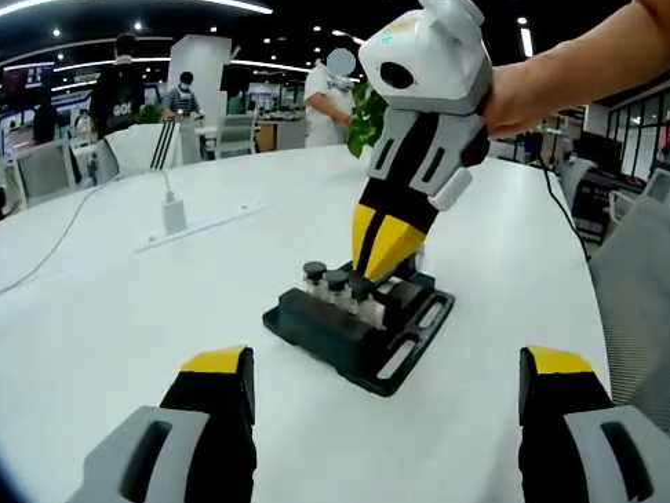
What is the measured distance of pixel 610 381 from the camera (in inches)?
6.43

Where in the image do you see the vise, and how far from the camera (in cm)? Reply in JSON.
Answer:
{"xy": [390, 346], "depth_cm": 23.8}

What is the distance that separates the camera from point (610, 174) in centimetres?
181.7

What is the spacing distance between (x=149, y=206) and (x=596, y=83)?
788 mm

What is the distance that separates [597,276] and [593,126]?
6788 mm

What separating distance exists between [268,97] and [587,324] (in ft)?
20.651

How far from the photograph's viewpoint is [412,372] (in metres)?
0.220

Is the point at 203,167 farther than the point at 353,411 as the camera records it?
Yes

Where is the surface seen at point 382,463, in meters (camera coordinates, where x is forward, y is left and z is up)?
(0.147, -0.023, -0.135)

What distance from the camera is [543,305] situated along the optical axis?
11.40 inches

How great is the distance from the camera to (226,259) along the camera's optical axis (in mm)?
385

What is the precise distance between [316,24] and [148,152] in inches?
183.20

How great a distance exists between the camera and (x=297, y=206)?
0.613 m

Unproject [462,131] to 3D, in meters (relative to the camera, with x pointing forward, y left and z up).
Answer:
(0.161, -0.079, 0.076)

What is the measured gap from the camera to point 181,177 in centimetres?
85.7

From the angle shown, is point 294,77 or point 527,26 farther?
point 294,77

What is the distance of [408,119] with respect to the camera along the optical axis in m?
0.194

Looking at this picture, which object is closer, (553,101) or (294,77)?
(553,101)
